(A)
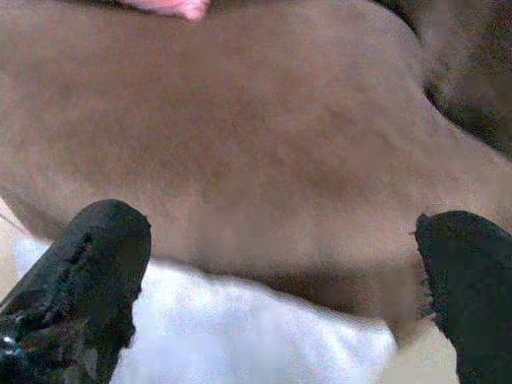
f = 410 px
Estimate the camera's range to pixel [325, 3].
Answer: Around 0.524 m
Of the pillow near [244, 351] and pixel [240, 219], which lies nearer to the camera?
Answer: The pillow near [244, 351]
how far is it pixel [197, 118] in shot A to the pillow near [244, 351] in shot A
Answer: Around 0.188 m
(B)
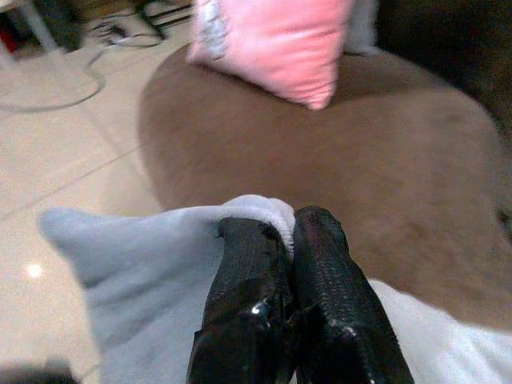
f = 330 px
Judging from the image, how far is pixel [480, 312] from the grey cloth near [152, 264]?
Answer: Around 0.330 m
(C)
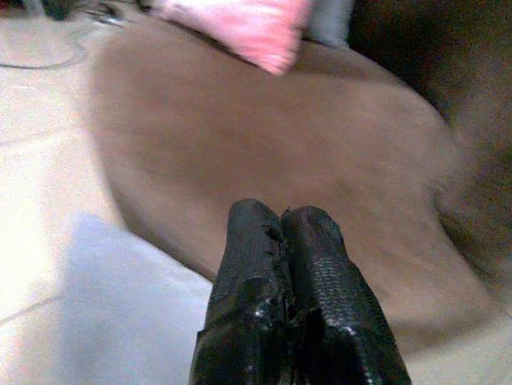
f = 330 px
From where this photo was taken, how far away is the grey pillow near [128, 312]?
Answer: Around 0.266 m
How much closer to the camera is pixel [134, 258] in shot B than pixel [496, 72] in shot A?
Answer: 0.192 m
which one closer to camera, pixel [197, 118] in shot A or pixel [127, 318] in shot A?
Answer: Pixel [127, 318] in shot A
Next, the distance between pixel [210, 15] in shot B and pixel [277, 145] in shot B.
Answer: Around 0.229 m
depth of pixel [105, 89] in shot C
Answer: Around 0.436 m
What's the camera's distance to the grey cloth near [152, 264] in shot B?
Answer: Around 0.113 m
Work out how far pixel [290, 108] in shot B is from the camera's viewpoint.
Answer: Around 0.470 m
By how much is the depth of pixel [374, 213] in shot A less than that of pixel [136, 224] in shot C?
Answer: 0.046 m
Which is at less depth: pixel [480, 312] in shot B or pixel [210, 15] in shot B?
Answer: Pixel [480, 312] in shot B
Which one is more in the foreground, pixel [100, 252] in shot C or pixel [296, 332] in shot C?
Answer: Pixel [296, 332] in shot C
